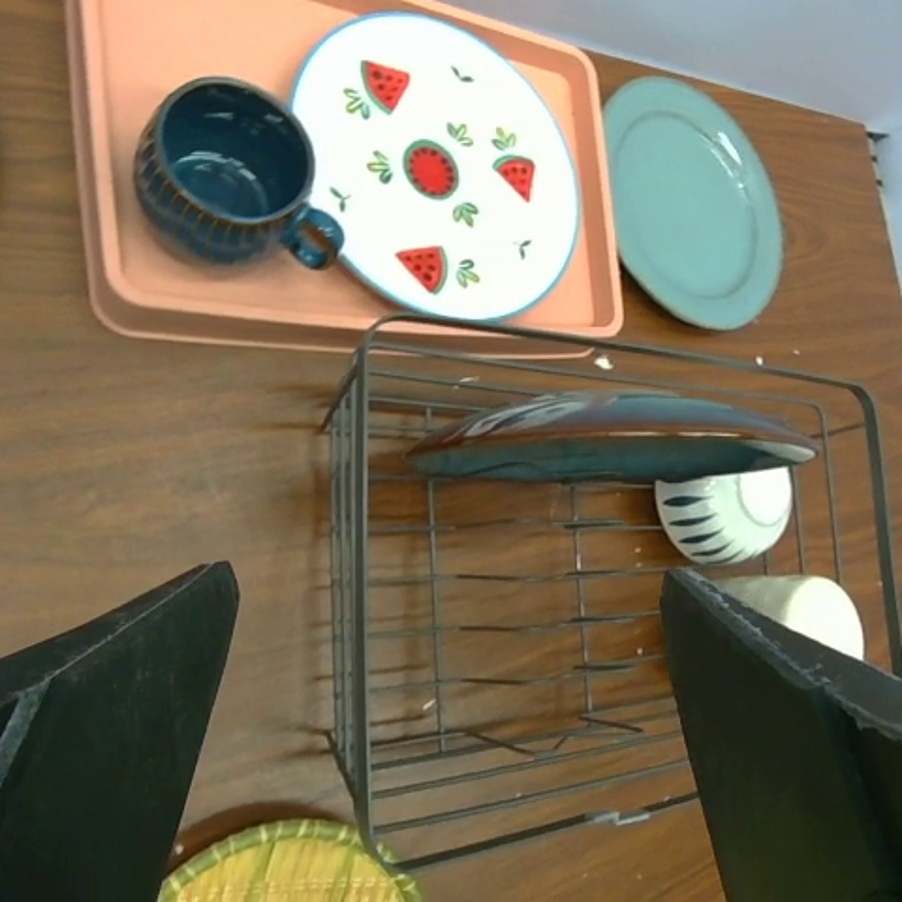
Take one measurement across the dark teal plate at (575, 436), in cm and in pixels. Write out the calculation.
Physical size ≈ 17.0 cm
Edge pixels: (425, 435), (807, 435)
Size in pixels = 807 − 425 = 382 px
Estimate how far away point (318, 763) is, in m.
0.403
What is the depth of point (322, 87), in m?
0.430
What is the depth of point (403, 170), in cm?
45.5
